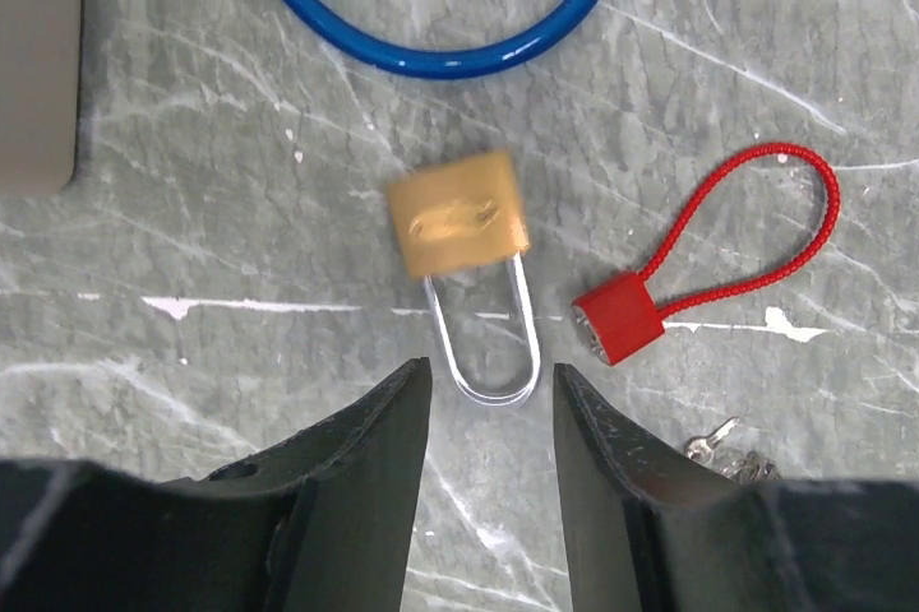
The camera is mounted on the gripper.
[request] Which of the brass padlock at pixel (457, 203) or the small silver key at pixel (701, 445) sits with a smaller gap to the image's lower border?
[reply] the small silver key
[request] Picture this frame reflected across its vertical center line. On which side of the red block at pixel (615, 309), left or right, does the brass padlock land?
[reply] right
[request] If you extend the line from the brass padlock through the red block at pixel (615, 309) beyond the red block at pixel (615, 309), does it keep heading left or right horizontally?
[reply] right
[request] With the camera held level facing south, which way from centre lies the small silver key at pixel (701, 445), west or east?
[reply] west
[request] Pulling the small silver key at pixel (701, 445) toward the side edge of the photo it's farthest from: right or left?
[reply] left
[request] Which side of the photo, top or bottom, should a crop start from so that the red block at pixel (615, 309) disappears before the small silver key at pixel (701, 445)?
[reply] top
